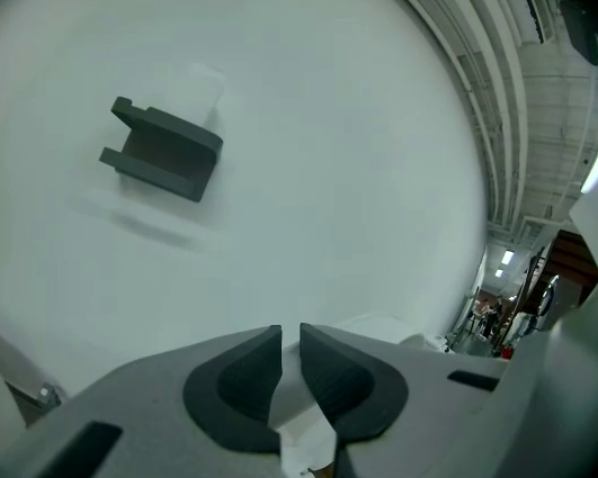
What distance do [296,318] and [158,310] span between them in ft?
1.125

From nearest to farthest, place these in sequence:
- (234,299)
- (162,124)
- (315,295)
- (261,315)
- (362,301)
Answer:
(162,124), (234,299), (261,315), (315,295), (362,301)

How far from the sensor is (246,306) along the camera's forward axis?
0.363 meters

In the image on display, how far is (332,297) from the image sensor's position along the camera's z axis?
0.495 m

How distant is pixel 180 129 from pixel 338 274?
18.92 inches

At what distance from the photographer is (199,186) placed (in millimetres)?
252

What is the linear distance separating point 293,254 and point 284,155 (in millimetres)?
221

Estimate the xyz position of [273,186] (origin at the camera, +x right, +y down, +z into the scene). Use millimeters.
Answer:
(-52, -109, 336)

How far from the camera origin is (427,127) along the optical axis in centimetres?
59.1

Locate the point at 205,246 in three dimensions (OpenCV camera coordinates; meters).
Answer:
(-0.178, 0.015, 0.296)

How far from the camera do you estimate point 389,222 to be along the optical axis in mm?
550

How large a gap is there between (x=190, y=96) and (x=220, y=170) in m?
0.135

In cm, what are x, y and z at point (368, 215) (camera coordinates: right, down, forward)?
(20.9, -7.1, 49.1)

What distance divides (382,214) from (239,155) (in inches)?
17.82

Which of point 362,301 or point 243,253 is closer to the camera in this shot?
point 243,253

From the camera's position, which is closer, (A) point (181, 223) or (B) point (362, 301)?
(A) point (181, 223)

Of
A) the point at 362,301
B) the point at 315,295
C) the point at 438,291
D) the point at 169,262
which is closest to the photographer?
the point at 169,262

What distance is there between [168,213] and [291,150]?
27.2cm

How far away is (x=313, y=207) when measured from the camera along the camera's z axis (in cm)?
39.4

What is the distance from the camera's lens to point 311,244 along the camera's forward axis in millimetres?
413

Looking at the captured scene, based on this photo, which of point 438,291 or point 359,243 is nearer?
point 359,243

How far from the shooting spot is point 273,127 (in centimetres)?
30.8

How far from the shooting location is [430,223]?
0.734m
